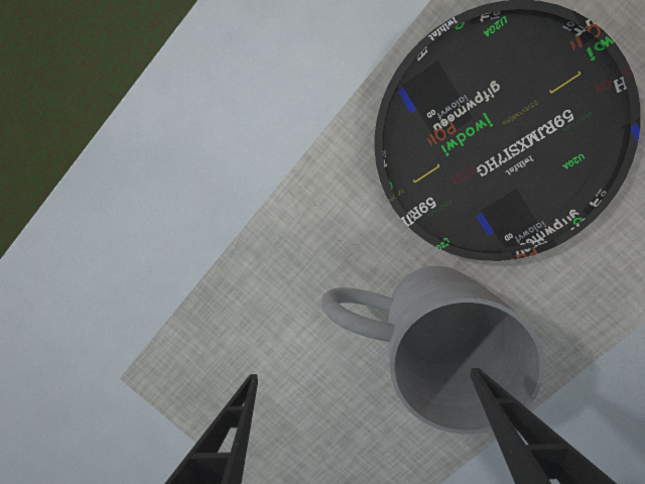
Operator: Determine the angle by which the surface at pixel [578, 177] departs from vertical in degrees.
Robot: 90°.
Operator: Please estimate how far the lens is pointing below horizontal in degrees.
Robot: 77°.
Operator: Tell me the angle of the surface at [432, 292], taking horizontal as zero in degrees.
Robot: 89°.
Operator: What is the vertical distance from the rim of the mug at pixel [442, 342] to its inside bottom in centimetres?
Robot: 7.4 cm.
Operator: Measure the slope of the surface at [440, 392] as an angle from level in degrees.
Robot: 87°.
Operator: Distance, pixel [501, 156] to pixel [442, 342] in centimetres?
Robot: 13.1 cm.
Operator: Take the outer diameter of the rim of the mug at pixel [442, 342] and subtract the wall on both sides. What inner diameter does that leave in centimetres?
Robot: 6.9 cm.
